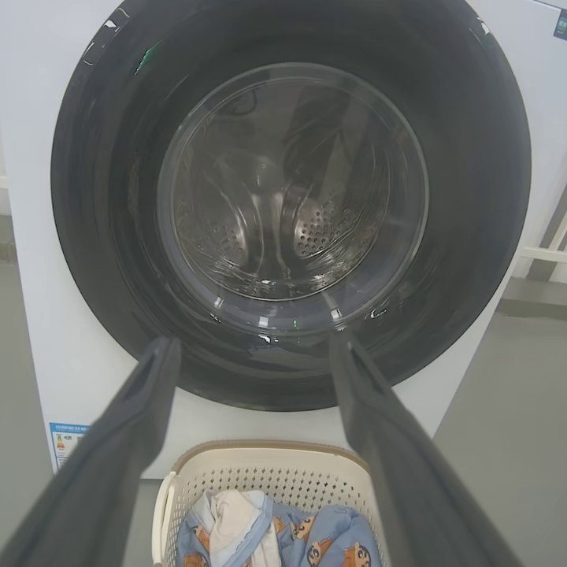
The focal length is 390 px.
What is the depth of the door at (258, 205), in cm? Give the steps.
Real span ≈ 47.7 cm
Edge pixels: (52, 205), (526, 205)
Span in the image = 526 - 52 = 474 px
Distance from the camera = focal length · real span / span in the image = 390 · 47.7 / 474 = 39.2 cm
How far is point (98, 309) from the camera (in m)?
0.430
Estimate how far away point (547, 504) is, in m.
0.704
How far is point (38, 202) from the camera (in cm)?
40.0
